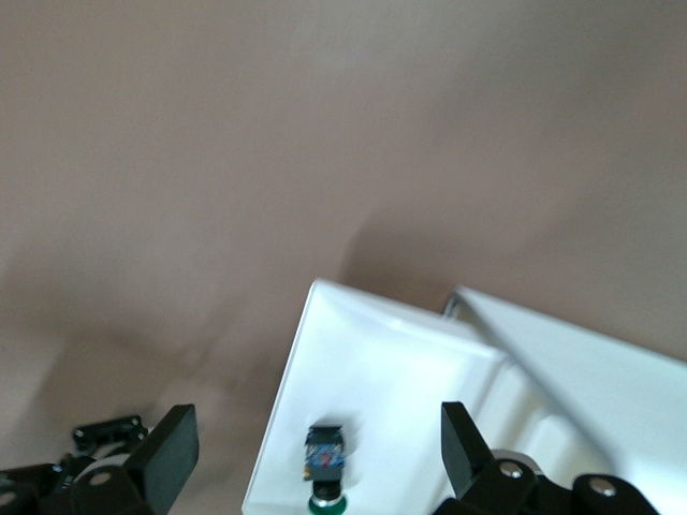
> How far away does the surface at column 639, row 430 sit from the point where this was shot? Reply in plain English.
Approximately 23.1 cm.
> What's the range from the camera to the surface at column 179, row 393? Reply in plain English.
Estimated at 47.4 cm.
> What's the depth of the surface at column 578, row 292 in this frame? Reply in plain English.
46.1 cm.
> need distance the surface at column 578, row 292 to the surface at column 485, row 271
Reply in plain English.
I'd say 11.0 cm.
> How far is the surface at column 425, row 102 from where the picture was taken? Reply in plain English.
The camera is 40.7 cm from the surface at column 425, row 102.
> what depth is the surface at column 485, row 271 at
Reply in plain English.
Depth: 45.2 cm.
